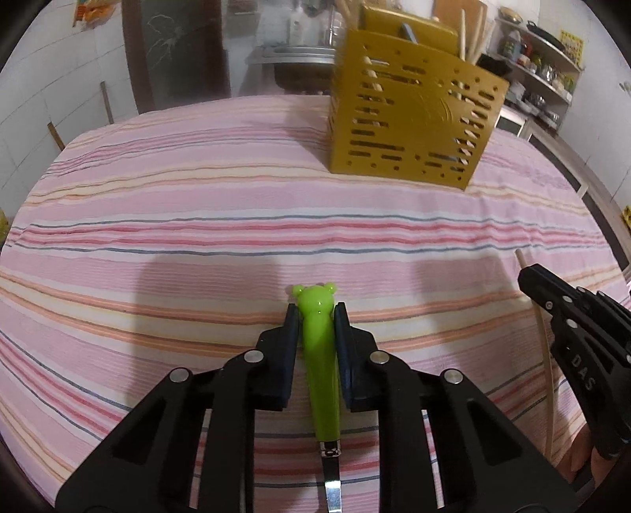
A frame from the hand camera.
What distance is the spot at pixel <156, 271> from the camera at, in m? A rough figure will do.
0.14 metres
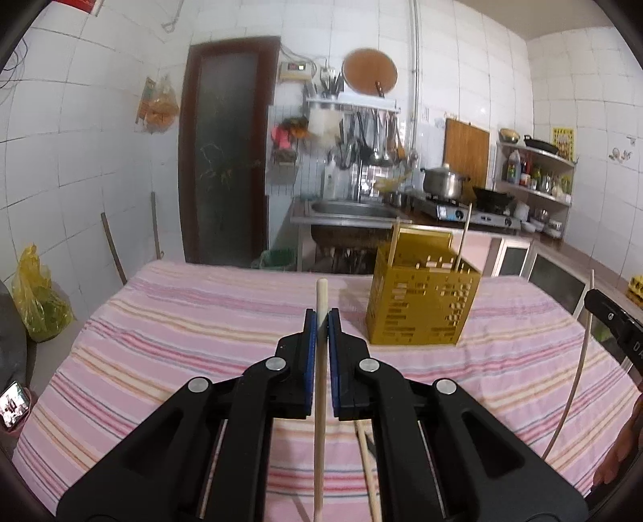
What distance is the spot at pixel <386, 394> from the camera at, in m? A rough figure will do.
0.06 metres
